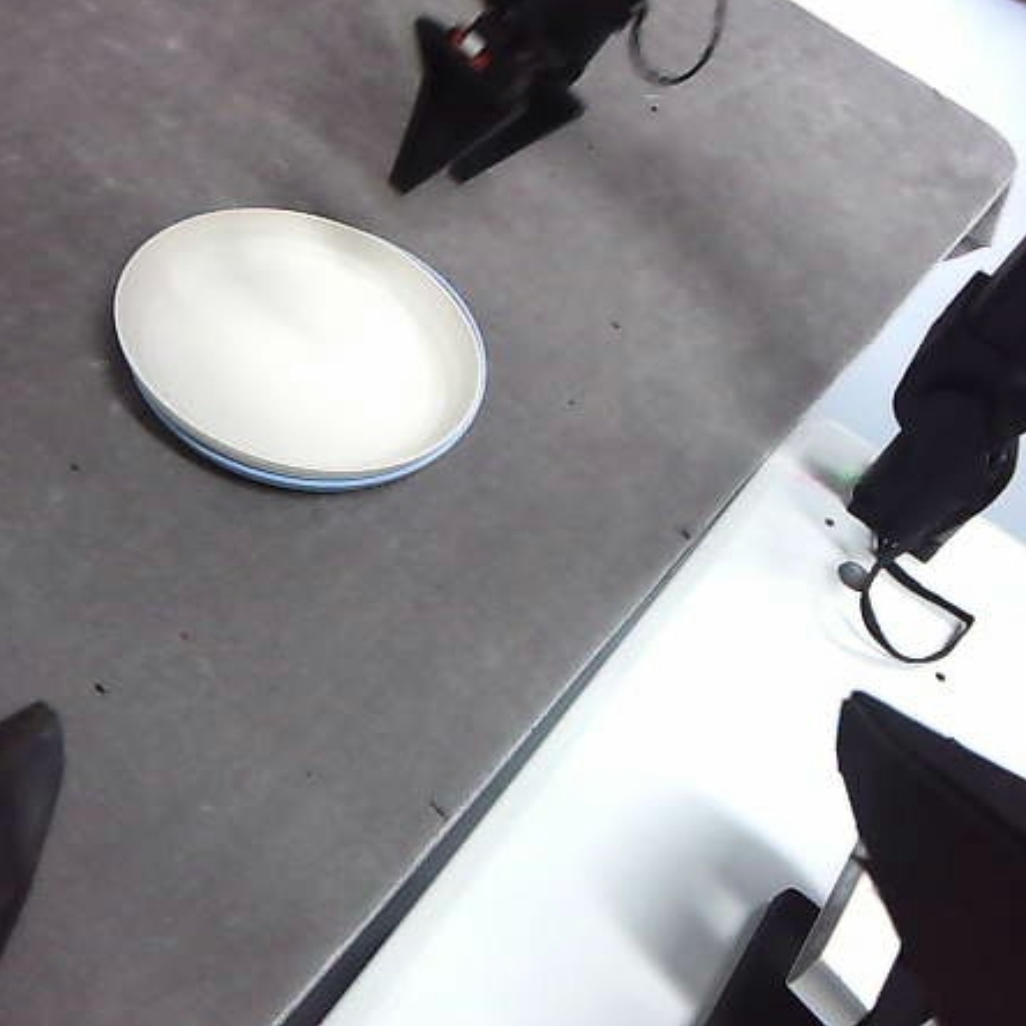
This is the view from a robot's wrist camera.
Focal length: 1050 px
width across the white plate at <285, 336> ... 8.1 inches.
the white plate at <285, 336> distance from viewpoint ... 23.6 inches.
